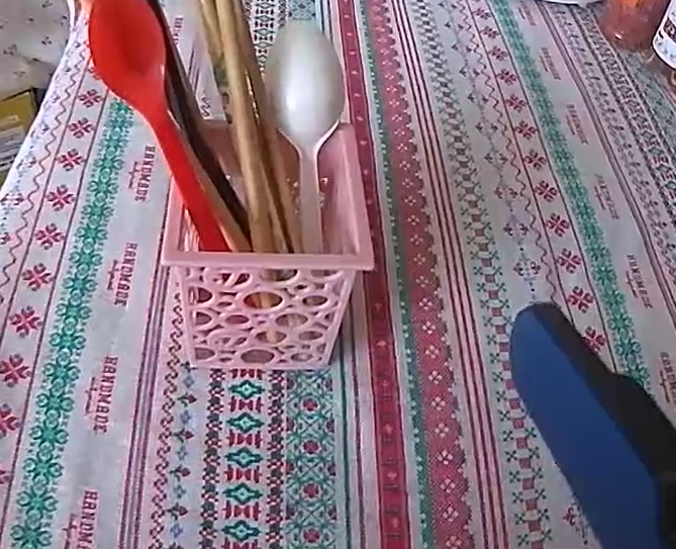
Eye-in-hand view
How far is the surface at <370, 103> from the red spoon near <138, 85>? -> around 0.245 metres
So which is further, the pink basket near <265, 307> or the red spoon near <138, 85>? -> the pink basket
Which is closer to the camera if you compare the surface at <464, 240> and the white spoon near <305, 95>? -> the white spoon near <305, 95>
Can you tell if the surface at <298, 170> is more than 0.5 metres away from the camera? Yes or no? -> no
Distance of the surface at <370, 103> from the lens? -> around 0.421 metres
